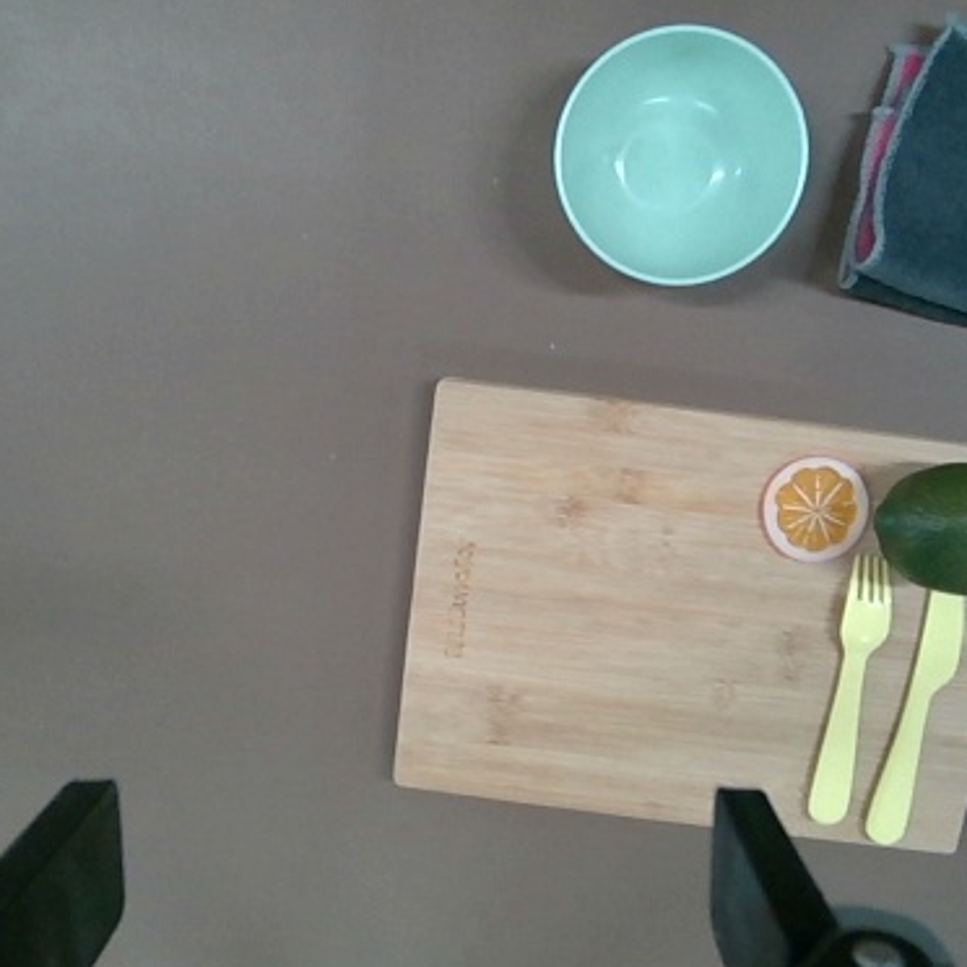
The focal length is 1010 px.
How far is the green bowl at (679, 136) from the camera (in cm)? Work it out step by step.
Physical span ≈ 12.0 cm
Edges: (589, 246), (773, 62)
Apparent span = sqrt((773 - 589)^2 + (246 - 62)^2) = 260 px
Depth = focal length * physical span / apparent span = 1010 * 12.0 / 260 = 46.6 cm
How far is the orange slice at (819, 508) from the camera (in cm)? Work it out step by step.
Physical span ≈ 5.8 cm
Edges: (760, 508), (869, 508)
Apparent span = 869 - 760 = 109 px
Depth = focal length * physical span / apparent span = 1010 * 5.8 / 109 = 53.7 cm
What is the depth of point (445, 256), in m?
0.542
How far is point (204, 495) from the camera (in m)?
0.569
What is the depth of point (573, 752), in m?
0.575
